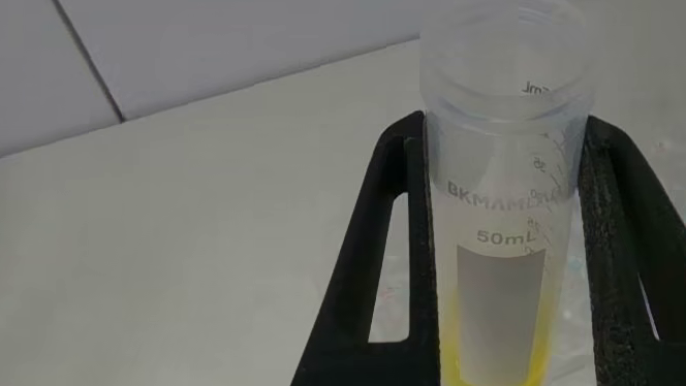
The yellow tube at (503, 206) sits 5 in from the camera.
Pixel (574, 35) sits 4 in from the camera.
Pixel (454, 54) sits 5 in from the camera.
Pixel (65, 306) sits 15 in from the camera.
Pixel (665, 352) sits 3 in from the camera.
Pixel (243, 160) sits 17 in from the camera.
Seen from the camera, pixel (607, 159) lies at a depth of 4 in.
